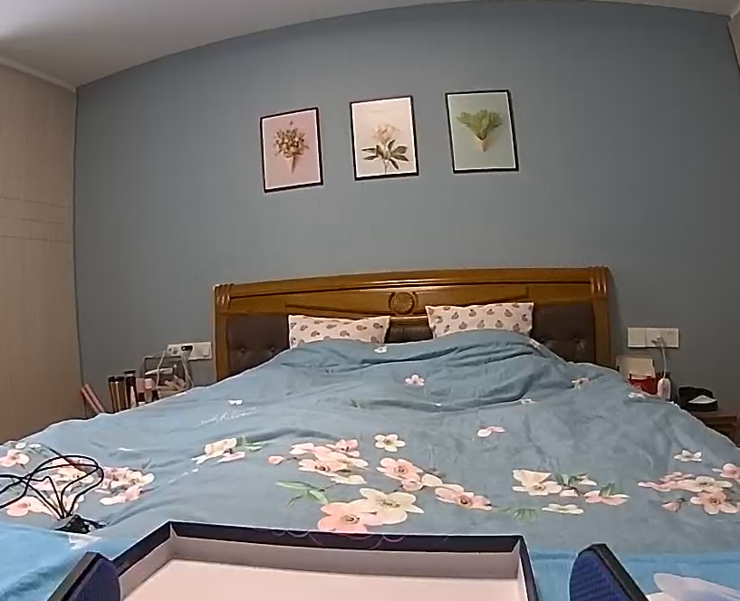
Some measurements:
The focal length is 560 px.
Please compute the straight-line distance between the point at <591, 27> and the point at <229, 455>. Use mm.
Around 2556 mm, point to point.

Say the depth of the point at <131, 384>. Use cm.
I'd estimate 252.1 cm.

